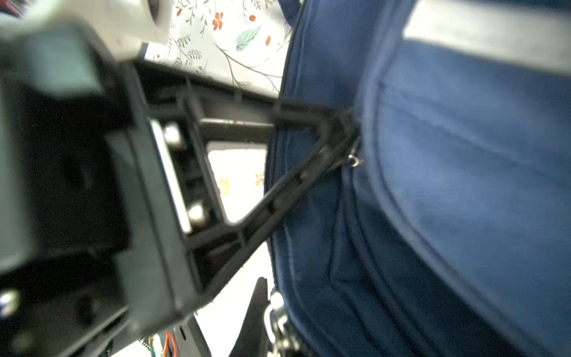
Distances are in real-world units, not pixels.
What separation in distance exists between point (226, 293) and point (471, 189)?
214 mm

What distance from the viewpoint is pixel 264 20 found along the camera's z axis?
0.17 m

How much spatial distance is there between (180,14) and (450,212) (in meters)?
0.32

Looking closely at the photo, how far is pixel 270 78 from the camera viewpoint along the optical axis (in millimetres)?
172

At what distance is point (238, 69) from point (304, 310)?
0.630 ft

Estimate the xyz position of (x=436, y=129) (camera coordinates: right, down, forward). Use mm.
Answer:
(37, -11, 51)

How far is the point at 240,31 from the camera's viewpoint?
189 mm

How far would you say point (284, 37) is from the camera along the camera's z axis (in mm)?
166

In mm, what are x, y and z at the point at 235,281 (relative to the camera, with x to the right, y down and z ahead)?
(-50, 94, 198)

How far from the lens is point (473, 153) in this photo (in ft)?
0.16

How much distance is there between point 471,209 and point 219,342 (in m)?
0.25

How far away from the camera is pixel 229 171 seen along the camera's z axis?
19.9cm

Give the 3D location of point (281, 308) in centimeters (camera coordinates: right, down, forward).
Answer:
(-0.2, 4.4, 7.4)

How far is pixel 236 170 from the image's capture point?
194 millimetres

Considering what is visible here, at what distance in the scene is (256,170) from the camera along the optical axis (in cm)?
18.2

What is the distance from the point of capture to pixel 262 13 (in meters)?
0.18
